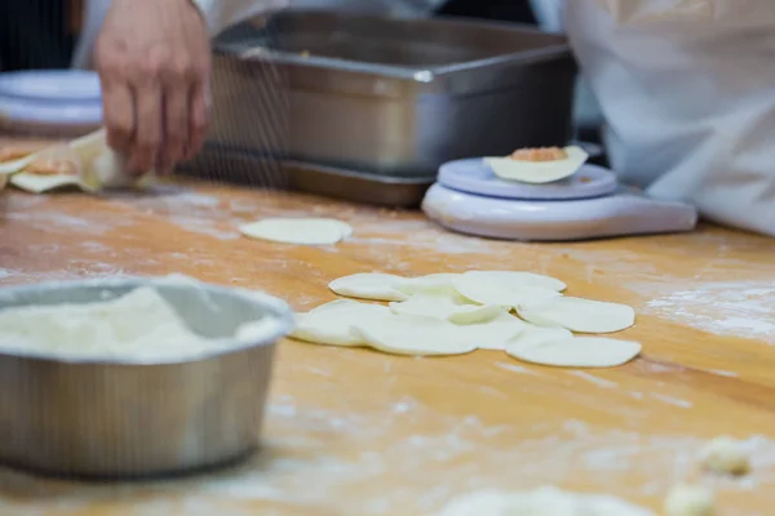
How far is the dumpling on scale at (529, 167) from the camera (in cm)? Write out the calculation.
Endpoints: (491, 170), (588, 156)
Physical size ≈ 8.3 cm
Size in the image = √((588 - 491)² + (170 - 156)²) = 98 px
Focal length ≈ 2150 px
Distance from the camera = focal length × physical size / size in the image = 2150 × 8.3 / 98 = 182.1 cm
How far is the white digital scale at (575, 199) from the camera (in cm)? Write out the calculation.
Endpoints: (423, 197), (697, 211)
Physical size ≈ 22.9 cm
Size in the image = √((697 - 423)² + (211 - 197)²) = 274 px
Distance from the camera = focal length × physical size / size in the image = 2150 × 22.9 / 274 = 179.7 cm
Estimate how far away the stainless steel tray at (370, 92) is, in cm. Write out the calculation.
Endpoints: (215, 85), (571, 104)
Physical size ≈ 31.9 cm
Size in the image = √((571 - 215)² + (104 - 85)²) = 357 px
Distance from the camera = focal length × physical size / size in the image = 2150 × 31.9 / 357 = 192.1 cm
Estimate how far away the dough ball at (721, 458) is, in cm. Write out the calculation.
Endpoints: (698, 457), (750, 458)
Physical size ≈ 3.2 cm
Size in the image = √((750 - 698)² + (458 - 457)²) = 52 px
Distance from the camera = focal length × physical size / size in the image = 2150 × 3.2 / 52 = 132.3 cm
